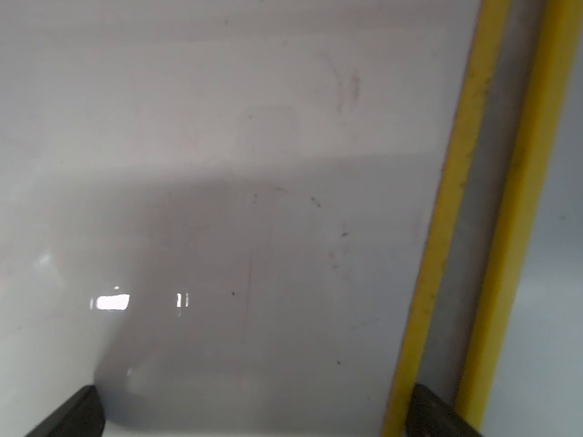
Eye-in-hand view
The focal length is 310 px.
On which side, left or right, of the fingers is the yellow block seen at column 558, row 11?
Right.
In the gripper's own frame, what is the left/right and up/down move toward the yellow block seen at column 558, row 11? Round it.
Right: 7 centimetres, up: 10 centimetres.
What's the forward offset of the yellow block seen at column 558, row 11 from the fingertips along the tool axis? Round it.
2 centimetres.
